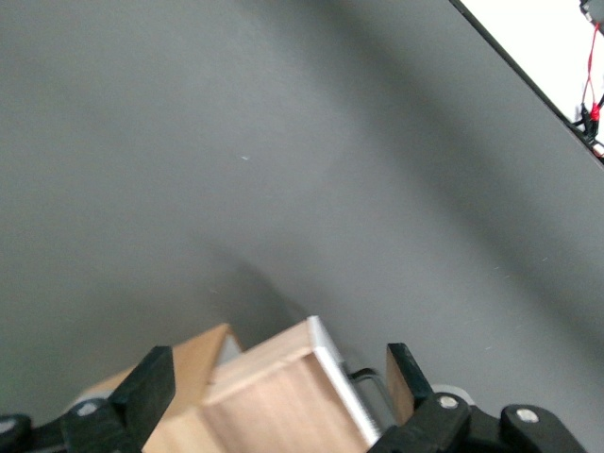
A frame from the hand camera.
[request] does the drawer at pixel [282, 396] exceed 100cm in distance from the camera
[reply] Nope.
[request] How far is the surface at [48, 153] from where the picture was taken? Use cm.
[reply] 51.2
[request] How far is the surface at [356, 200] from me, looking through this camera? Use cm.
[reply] 53.6
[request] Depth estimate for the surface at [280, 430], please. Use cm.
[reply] 46.1
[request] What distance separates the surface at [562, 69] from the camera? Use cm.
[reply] 51.0
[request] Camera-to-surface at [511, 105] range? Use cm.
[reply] 51.8
